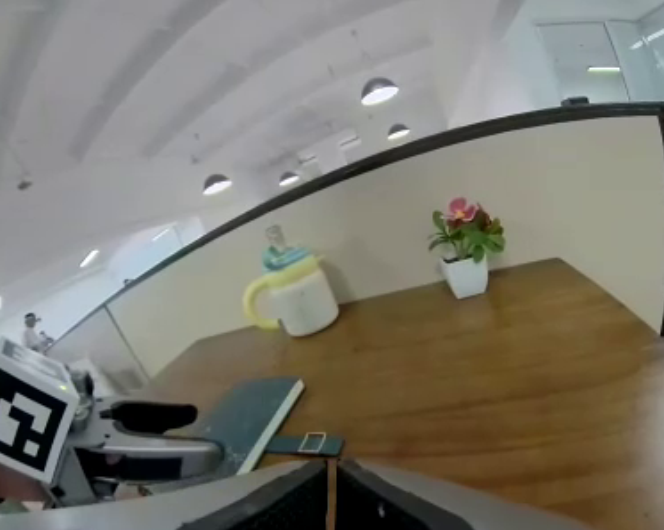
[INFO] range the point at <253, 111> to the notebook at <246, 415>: 549 cm
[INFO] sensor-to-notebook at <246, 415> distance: 29 cm
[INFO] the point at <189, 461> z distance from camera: 15 cm
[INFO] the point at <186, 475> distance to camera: 15 cm
